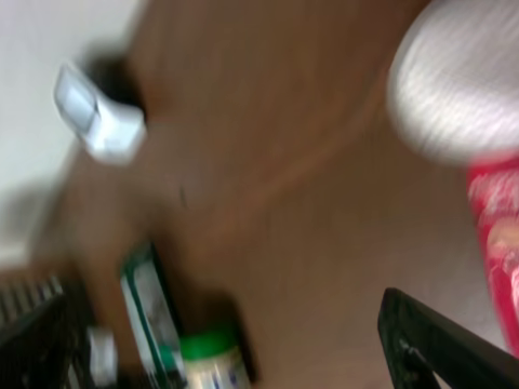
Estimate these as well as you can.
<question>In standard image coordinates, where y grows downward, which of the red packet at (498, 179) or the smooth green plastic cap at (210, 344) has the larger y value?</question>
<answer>the smooth green plastic cap</answer>
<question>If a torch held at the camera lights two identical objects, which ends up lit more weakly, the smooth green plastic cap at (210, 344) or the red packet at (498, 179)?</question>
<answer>the smooth green plastic cap</answer>
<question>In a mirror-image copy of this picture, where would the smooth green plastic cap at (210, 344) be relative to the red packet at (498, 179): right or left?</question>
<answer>right</answer>
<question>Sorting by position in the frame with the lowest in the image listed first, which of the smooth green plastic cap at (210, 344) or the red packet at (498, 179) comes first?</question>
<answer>the smooth green plastic cap</answer>
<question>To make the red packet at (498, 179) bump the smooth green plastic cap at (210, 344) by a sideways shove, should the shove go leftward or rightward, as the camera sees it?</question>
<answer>leftward</answer>
